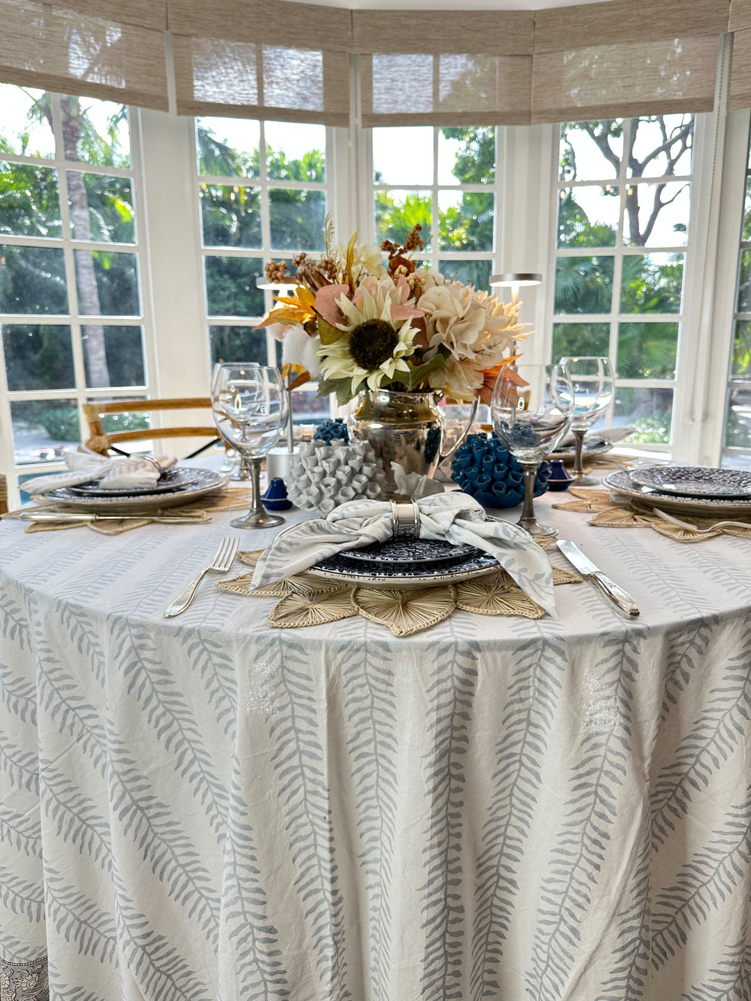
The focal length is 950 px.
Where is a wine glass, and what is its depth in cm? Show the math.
Pixel: (533, 425)
Edge pixels: (530, 534), (533, 364)
Size in pixels = √((533 - 530)² + (534 - 364)²) = 170 px
True size ≈ 22.1 cm
Distance = focal length × true size / size in pixels = 950 × 22.1 / 170 = 123.5 cm
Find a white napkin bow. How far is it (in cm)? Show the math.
Pixel: (434, 523)
Edge pixels: (279, 536), (546, 557)
Size in pixels = √((546 - 279)² + (557 - 536)²) = 268 px
True size ≈ 28.8 cm
Distance = focal length × true size / size in pixels = 950 × 28.8 / 268 = 102.1 cm
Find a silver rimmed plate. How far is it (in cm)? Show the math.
Pixel: (404, 571)
Edge pixels: (305, 571), (498, 568)
Size in pixels = √((498 - 305)² + (571 - 568)²) = 193 px
True size ≈ 20.2 cm
Distance = focal length × true size / size in pixels = 950 × 20.2 / 193 = 99.4 cm
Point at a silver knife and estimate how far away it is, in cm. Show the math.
Pixel: (92, 516)
Edge pixels: (18, 516), (202, 518)
Size in pixels = √((202 - 18)² + (518 - 516)²) = 184 px
True size ≈ 26.7 cm
Distance = focal length × true size / size in pixels = 950 × 26.7 / 184 = 137.9 cm
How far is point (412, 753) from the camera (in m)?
0.918
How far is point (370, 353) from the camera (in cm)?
127.3
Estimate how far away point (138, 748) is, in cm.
98.4
